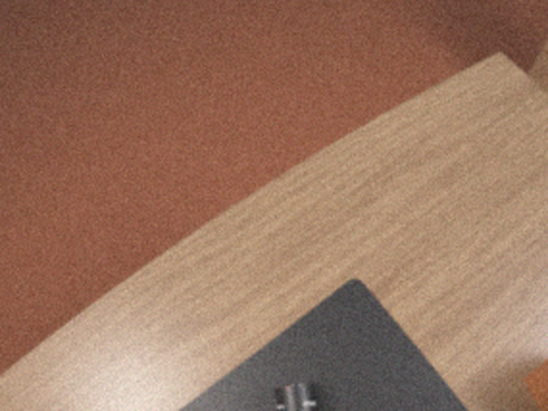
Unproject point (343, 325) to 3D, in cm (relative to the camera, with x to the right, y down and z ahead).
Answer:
(6.1, 10.4, 36.3)

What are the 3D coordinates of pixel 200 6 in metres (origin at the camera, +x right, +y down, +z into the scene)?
(-0.353, -1.008, 1.988)

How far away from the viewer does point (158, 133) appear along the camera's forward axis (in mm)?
1630

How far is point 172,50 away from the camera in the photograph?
1.850 m

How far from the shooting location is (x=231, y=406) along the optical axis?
33.9cm

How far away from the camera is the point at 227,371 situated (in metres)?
0.353

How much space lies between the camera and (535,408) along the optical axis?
31.0cm

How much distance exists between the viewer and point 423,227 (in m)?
0.399

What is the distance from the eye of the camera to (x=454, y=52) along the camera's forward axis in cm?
171.5

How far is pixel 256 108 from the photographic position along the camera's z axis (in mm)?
1634

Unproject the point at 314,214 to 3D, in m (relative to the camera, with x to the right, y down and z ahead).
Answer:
(0.039, 0.008, 0.415)

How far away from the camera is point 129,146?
5.305 feet
